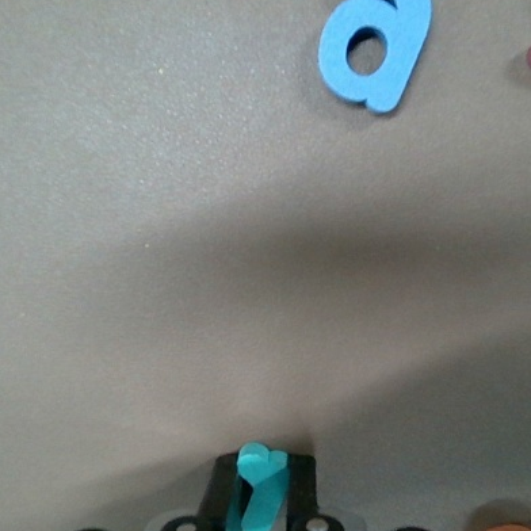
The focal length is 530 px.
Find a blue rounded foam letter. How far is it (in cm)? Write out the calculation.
Pixel: (374, 30)
Endpoints: (332, 13), (421, 51)
Span in the image = sqrt((421 - 332)**2 + (51 - 13)**2) = 97 px
True span ~ 2.3 cm
Depth = focal length * true span / span in the image = 530 * 2.3 / 97 = 12.6 cm
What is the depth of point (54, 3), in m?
0.132
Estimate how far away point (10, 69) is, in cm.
13.5
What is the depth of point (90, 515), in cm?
16.1
